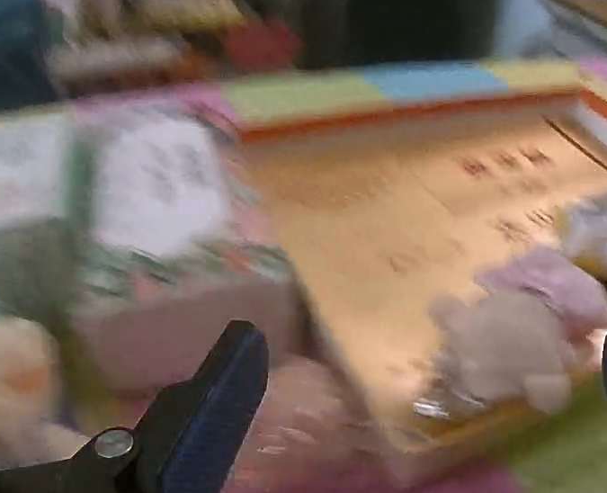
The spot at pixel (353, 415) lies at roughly 18.5 cm from the camera.
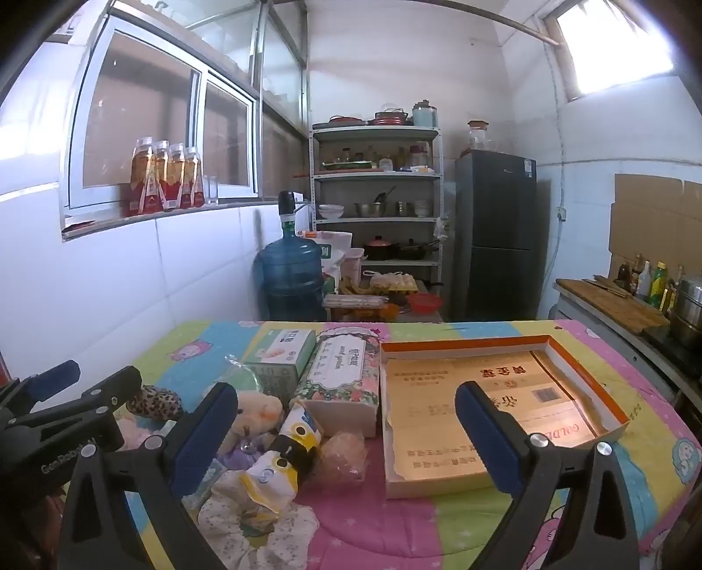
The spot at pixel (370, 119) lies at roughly 193.9 cm from the camera.
